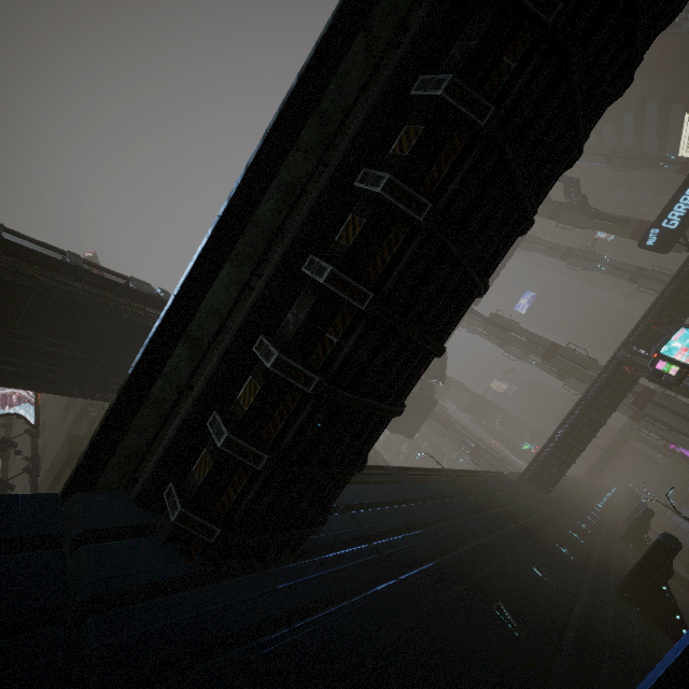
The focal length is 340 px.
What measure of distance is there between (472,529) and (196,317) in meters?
12.5

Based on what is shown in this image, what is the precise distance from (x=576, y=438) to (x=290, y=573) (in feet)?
92.9

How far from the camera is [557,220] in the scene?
4250 centimetres

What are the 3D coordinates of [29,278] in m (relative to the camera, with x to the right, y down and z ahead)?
(-11.48, -2.41, 12.55)

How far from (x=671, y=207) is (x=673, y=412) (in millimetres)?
18238

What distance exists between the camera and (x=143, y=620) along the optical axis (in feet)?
13.7

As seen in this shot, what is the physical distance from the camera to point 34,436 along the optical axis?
63.0 ft

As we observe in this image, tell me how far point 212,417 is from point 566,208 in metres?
49.4

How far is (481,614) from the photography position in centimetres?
870

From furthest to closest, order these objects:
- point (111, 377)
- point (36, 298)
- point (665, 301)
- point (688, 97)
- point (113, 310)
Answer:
point (688, 97) > point (665, 301) > point (111, 377) > point (113, 310) > point (36, 298)

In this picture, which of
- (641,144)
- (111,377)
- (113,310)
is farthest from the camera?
(641,144)

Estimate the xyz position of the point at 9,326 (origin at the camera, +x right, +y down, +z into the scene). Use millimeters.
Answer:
(-12442, -659, 12781)

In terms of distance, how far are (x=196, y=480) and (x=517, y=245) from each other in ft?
148

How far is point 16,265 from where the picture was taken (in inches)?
485

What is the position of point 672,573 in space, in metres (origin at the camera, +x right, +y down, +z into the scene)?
(14.37, 10.03, 15.10)

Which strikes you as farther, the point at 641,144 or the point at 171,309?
the point at 641,144

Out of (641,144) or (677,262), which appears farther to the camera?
(677,262)

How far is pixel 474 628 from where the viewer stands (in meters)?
8.04

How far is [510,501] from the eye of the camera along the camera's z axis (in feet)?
64.3

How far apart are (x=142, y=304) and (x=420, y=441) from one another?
2728 inches

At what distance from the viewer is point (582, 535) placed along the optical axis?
23.5 m

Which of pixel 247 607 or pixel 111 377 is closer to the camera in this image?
pixel 247 607

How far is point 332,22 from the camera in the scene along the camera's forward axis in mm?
4375
